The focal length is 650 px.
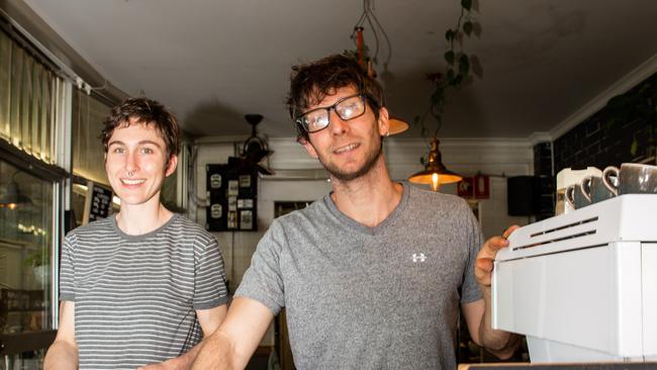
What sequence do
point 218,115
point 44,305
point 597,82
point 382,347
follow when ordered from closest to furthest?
point 382,347, point 44,305, point 597,82, point 218,115

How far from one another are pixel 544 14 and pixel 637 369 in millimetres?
3667

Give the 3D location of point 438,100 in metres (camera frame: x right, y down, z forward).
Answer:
(0.68, -0.52, 4.04)

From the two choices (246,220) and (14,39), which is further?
(246,220)

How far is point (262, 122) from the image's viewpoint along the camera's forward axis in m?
7.03

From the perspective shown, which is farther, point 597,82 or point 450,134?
point 450,134

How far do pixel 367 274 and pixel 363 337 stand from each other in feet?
0.49

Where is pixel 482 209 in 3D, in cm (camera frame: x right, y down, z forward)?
(187, 30, 789)

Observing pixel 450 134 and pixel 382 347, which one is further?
pixel 450 134

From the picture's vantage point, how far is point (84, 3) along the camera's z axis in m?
3.82

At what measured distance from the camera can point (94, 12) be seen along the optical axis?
3.96 meters

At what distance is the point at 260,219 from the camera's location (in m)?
7.90

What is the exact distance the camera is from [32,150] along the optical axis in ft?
13.6

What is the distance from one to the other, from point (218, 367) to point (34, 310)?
3.26 metres

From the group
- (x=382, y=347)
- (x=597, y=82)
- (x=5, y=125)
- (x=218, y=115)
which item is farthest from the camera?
(x=218, y=115)

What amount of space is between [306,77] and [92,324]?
83cm

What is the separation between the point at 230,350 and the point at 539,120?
6.01 meters

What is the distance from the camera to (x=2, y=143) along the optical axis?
3.56 m

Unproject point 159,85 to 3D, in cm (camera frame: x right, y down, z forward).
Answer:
(-145, -85, 558)

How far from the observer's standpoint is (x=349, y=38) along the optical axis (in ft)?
14.6

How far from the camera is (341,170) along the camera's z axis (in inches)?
62.0

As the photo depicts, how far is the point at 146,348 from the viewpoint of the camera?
1619mm

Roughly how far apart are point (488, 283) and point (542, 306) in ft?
1.17
